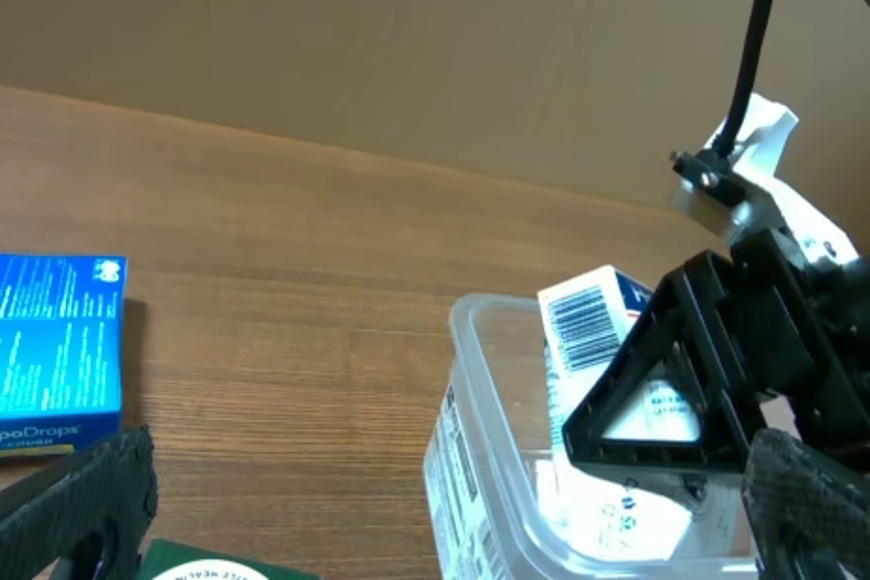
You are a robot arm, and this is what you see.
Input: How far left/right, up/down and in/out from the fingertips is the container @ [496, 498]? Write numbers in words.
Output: One centimetre to the right, nine centimetres down, seven centimetres forward
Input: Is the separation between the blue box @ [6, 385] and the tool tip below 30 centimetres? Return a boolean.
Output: True
